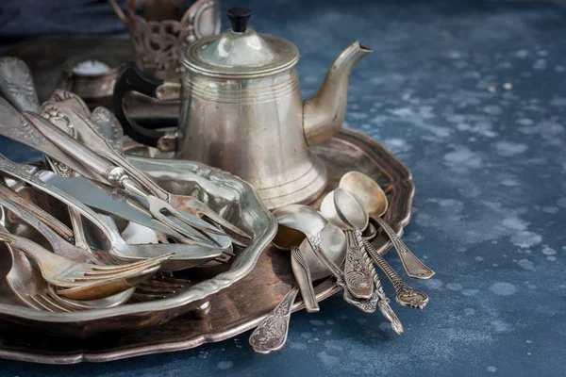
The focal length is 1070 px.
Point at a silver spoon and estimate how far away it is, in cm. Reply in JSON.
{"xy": [377, 291], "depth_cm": 73.1}
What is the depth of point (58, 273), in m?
0.698
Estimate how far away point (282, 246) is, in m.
0.797
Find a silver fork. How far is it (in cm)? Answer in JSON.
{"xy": [119, 160], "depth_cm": 80.2}
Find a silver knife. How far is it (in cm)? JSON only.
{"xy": [115, 203], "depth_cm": 76.1}
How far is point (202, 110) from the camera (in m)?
0.837
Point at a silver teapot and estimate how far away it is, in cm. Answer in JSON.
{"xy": [247, 110], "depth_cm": 82.6}
